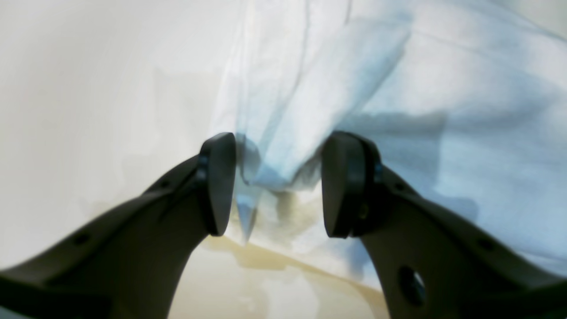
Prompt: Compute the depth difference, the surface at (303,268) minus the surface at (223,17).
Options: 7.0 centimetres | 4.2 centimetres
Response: 4.2 centimetres

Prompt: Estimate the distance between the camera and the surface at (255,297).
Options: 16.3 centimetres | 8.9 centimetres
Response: 16.3 centimetres

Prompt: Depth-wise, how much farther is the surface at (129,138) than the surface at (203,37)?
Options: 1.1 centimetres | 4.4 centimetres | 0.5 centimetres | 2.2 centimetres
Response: 2.2 centimetres

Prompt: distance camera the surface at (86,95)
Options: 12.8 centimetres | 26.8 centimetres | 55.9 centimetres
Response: 12.8 centimetres

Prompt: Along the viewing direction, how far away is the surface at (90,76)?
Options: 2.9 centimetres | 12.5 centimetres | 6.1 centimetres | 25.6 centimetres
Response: 12.5 centimetres

